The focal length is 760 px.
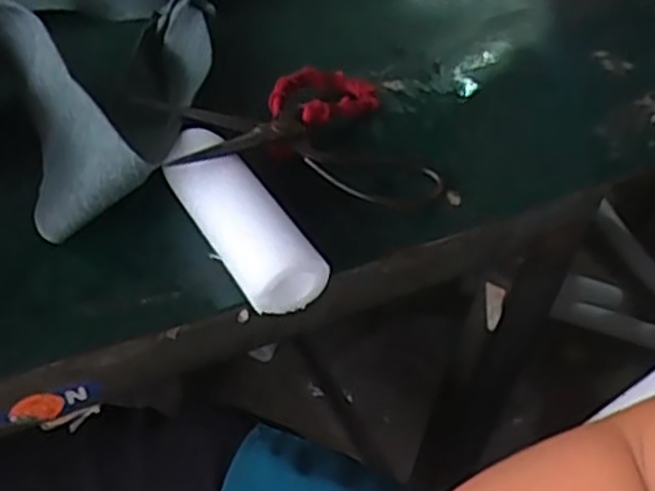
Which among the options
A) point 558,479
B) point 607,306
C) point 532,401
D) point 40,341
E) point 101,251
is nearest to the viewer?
point 558,479

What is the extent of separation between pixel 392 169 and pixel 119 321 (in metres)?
0.209

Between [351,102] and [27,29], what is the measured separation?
0.224m

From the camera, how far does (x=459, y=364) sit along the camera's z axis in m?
0.684

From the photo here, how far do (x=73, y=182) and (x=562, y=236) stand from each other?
347 mm

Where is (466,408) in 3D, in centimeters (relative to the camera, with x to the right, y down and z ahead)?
(13.1, 15.4, 73.0)

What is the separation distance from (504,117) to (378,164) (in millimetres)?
144

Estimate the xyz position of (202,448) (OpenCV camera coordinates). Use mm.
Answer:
(-81, 131, 492)

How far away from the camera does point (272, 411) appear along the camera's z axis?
118.8 cm

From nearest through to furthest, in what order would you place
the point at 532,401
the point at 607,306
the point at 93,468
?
1. the point at 93,468
2. the point at 532,401
3. the point at 607,306

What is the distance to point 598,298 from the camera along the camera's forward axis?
4.503 ft

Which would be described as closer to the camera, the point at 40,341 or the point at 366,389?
the point at 40,341

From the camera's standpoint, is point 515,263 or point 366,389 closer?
point 515,263

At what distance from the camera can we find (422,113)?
0.585 m

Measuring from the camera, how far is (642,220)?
4.511 feet

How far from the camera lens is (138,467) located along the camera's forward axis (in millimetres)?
501

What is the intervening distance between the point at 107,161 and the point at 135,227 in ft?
0.174

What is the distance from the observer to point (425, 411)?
1.276m

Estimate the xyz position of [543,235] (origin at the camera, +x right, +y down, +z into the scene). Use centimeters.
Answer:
(15.6, -0.7, 56.1)

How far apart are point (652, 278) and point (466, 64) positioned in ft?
3.094

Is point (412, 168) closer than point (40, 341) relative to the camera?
No

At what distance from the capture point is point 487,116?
1.978 ft

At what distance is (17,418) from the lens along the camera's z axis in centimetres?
42.1
